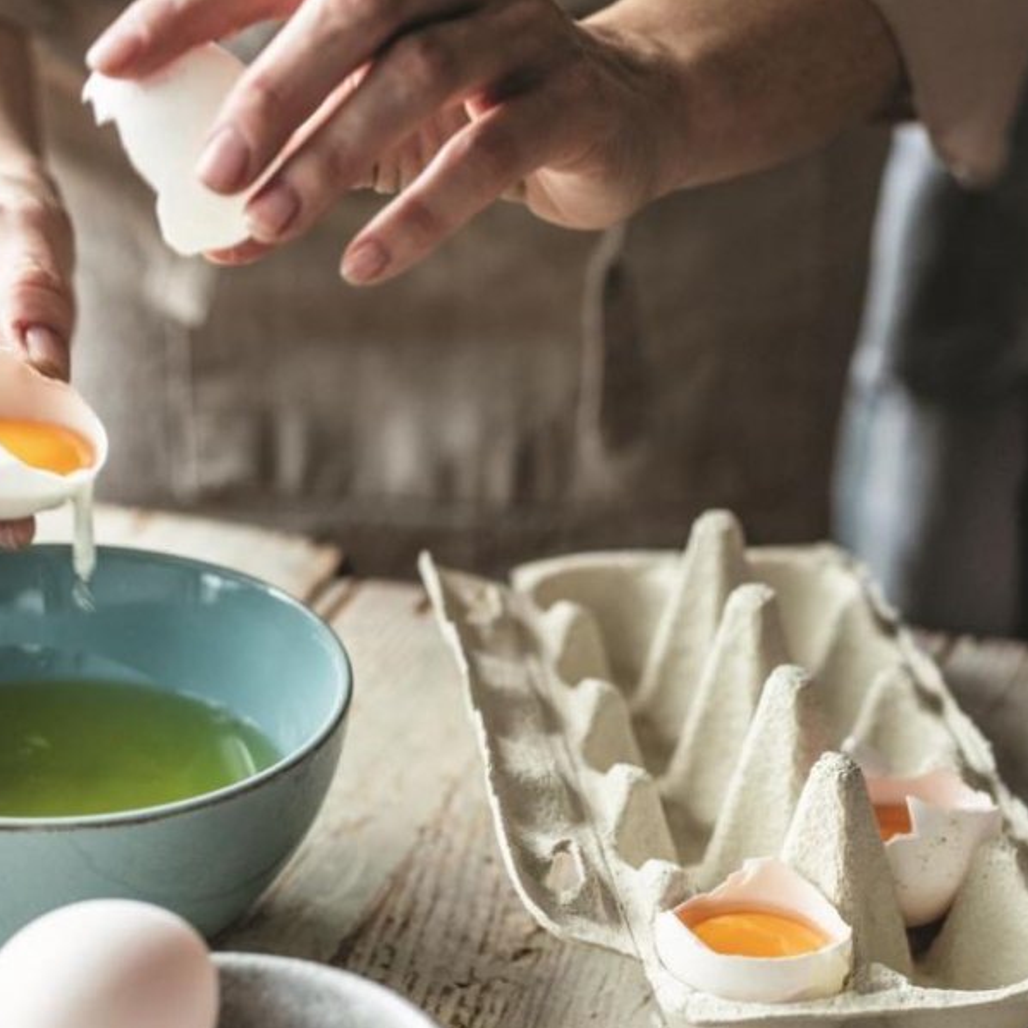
Question: Estimate the actual length of the broken egg shell at column 176, row 141. (in mm) Answer in JSON.
Answer: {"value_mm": 48}

